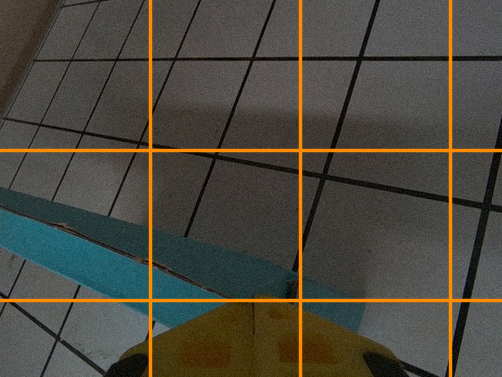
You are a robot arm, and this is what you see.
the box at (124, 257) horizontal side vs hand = Left.
